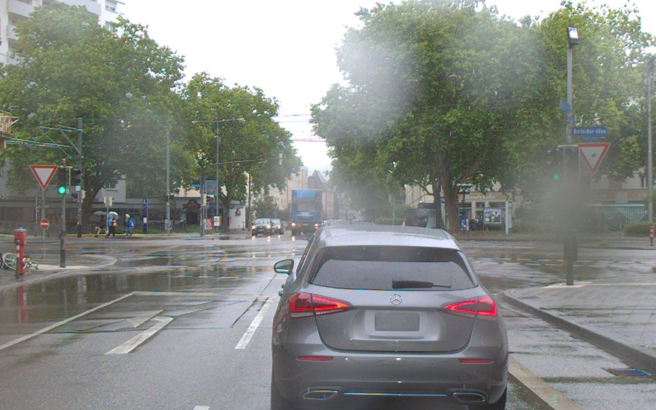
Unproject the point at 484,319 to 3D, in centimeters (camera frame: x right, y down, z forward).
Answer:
(106, 74, 575)

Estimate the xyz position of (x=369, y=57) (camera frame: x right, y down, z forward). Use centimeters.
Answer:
(299, -1016, 6149)

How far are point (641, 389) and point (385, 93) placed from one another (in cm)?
5545

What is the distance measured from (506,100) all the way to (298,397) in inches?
2332

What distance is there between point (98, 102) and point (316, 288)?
75.3 m

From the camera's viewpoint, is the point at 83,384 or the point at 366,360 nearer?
the point at 366,360

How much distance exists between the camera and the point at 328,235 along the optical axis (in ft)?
19.0

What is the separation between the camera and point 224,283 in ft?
18.9

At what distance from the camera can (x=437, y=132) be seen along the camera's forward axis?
67644 millimetres

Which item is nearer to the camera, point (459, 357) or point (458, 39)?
point (459, 357)

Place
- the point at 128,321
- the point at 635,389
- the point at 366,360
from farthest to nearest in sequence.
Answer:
1. the point at 128,321
2. the point at 635,389
3. the point at 366,360

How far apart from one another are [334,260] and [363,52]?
57625 mm

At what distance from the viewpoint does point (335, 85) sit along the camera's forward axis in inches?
2681

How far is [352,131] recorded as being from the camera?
212ft

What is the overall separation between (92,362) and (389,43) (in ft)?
181

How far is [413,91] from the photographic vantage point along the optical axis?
72.6m

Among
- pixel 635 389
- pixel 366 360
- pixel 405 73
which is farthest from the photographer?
pixel 405 73

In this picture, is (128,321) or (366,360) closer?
(366,360)

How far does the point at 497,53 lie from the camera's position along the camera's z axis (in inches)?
2346

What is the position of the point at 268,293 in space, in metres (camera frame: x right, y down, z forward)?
(-0.41, 0.58, 5.80)

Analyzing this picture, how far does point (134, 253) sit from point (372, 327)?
172 feet

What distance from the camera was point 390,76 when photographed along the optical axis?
200 ft

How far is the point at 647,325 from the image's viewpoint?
11076mm
